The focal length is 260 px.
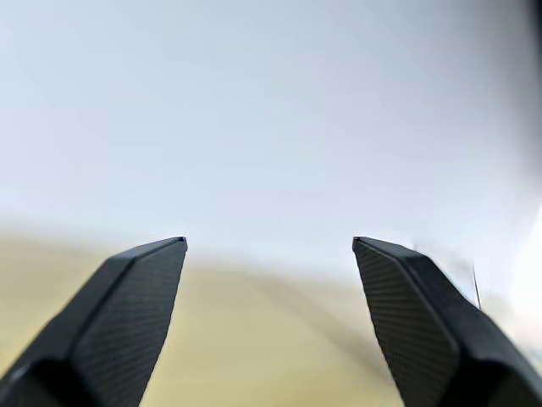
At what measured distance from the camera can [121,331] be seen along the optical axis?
0.064 m

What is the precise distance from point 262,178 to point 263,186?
0.022 metres

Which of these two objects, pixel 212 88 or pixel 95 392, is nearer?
pixel 95 392

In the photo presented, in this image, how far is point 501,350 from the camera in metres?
0.048

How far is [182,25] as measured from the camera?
539 millimetres

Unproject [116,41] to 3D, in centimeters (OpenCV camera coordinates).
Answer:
(-31.3, -36.0, 51.8)

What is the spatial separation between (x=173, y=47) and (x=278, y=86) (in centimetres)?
24.1

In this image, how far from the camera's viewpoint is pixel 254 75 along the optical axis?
59.9 centimetres

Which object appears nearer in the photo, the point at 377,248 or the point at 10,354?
the point at 377,248

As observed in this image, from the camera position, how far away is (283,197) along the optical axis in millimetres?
713

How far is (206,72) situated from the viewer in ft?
1.886

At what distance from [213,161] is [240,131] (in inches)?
3.87

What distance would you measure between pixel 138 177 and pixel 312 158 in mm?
435

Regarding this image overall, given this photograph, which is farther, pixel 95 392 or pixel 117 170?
pixel 117 170

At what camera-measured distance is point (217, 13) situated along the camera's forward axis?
0.549 metres

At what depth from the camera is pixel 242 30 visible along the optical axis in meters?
0.568

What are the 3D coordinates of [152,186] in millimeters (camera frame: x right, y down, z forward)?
(-279, -76, 605)

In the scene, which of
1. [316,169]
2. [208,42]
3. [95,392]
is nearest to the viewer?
[95,392]

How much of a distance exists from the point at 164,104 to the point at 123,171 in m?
0.176

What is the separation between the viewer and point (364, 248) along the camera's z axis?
9.1cm

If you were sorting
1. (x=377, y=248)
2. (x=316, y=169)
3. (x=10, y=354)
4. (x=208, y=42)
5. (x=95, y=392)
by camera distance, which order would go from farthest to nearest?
(x=316, y=169) > (x=208, y=42) > (x=10, y=354) > (x=377, y=248) > (x=95, y=392)

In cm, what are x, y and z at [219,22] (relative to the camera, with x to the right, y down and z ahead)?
(-11.1, -42.4, 55.4)

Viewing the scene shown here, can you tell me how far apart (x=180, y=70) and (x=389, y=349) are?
2.123 feet
